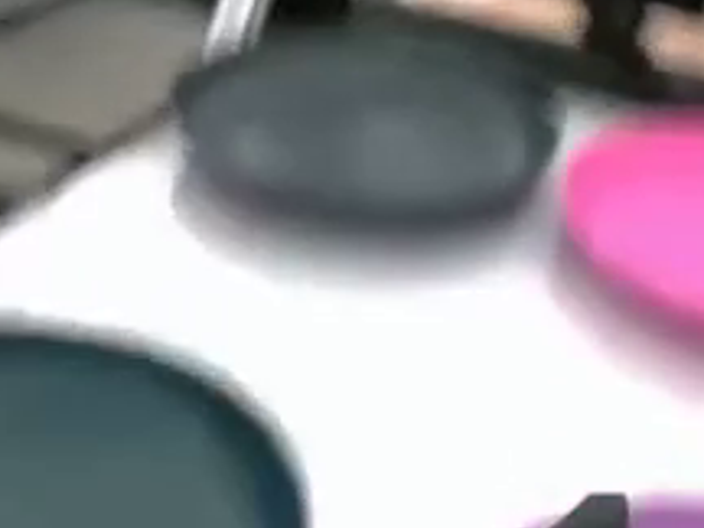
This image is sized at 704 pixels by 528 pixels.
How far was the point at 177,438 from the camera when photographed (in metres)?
0.37

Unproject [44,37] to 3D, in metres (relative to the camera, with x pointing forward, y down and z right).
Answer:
(2.839, -0.536, -0.704)

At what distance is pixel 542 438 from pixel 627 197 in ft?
0.59

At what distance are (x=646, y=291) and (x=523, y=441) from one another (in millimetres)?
104

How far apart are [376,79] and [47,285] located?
0.23 metres

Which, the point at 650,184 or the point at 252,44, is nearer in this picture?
the point at 650,184

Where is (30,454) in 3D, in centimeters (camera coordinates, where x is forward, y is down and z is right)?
(37.6, 6.3, -10.1)

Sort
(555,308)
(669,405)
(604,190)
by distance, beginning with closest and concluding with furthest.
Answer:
1. (669,405)
2. (555,308)
3. (604,190)

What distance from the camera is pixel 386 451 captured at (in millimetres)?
385

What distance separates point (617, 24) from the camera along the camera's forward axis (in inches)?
24.53

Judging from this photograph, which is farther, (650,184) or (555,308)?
(650,184)

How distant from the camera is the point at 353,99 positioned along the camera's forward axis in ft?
2.00

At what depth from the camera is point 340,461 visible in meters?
0.38

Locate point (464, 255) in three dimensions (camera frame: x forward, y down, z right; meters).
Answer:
(0.492, -0.004, 0.053)

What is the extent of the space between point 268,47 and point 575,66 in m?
0.18

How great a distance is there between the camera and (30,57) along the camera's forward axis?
272.4 cm

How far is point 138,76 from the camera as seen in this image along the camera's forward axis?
2676mm

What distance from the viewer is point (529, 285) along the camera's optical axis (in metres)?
0.47

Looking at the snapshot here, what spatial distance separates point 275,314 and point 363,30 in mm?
294

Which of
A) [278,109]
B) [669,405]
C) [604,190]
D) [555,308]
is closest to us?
[669,405]

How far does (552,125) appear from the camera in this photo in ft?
1.80

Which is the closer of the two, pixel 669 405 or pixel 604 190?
pixel 669 405

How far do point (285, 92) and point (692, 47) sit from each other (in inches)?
11.09
